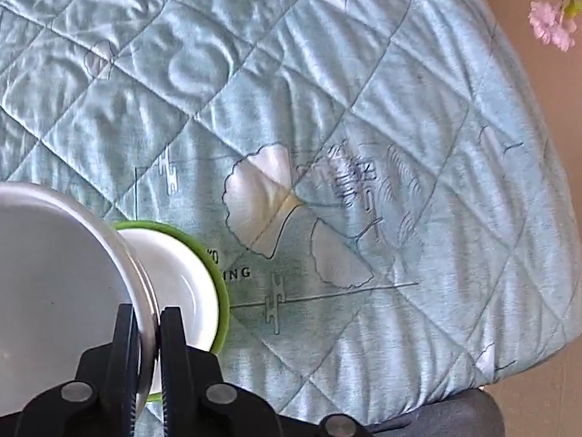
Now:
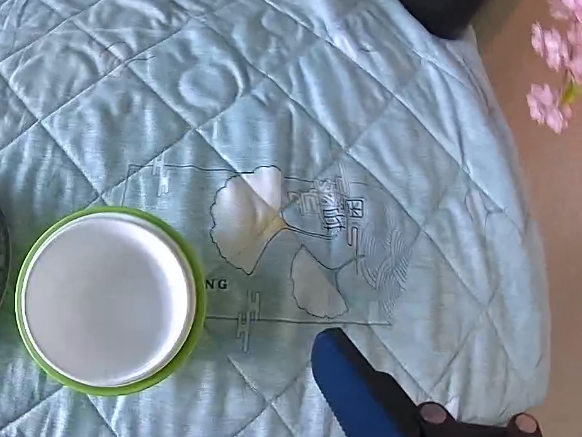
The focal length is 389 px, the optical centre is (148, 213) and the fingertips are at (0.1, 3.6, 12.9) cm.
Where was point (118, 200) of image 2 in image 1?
[131, 206]
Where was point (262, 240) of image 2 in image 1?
[278, 221]
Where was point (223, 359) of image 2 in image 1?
[256, 344]
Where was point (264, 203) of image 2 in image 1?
[274, 183]
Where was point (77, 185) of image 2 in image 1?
[89, 198]
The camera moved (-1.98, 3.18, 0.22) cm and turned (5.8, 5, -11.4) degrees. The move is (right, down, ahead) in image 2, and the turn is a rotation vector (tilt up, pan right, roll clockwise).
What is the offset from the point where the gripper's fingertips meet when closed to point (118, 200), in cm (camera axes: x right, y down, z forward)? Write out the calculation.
In image 1: (131, 206)
Lens distortion: small
Corrected for the turn = (131, 206) rotated by (-5.8, -5, 11.4) degrees = (95, 239)
Disparity in y = 239 - 200 = 39 px
Pixels from centre = 239 - 213 = 26 px
Depth = (focal length * move down - pixels from centre * move ahead) / disparity = (389 * 3.18 - 26 * 0.22) / 39 = (1237.02 - 5.72) / 39 = 1231.3 / 39 = 31.6 cm
Right of the camera = (x - centre x) * depth / focal length = (118 - 148) * 31.6 / 389 = -2.4 cm
Down from the camera = (y - centre y) * depth / focal length = (200 - 213) * 31.6 / 389 = -1.1 cm
Offset = (right, down, depth) - fingertips = (-2.4, -1.1, 31.6) - (0.1, 3.6, 12.9) = (-2.5, -4.7, 18.7) cm
Would the fingertips close on that exact spot? no
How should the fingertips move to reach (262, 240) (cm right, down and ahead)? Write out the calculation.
In image 1: (278, 221)
Lens distortion: small
Corrected for the turn = (278, 221) rotated by (-5.8, -5, 11.4) degrees = (235, 282)
Disparity in y = 282 - 240 = 42 px
Pixels from centre = 282 - 213 = 69 px
Depth = (focal length * move down - pixels from centre * move ahead) / disparity = (389 * 3.18 - 69 * 0.22) / 42 = (1237.02 - 15.18) / 42 = 1221.84 / 42 = 29.1 cm
Right of the camera: about 8.8 cm
Down from the camera: about 2.1 cm
Offset = (right, down, depth) - fingertips = (8.8, 2.1, 29.1) - (0.1, 3.6, 12.9) = (8.7, -1.5, 16.2) cm
Would the fingertips close on that exact spot? no
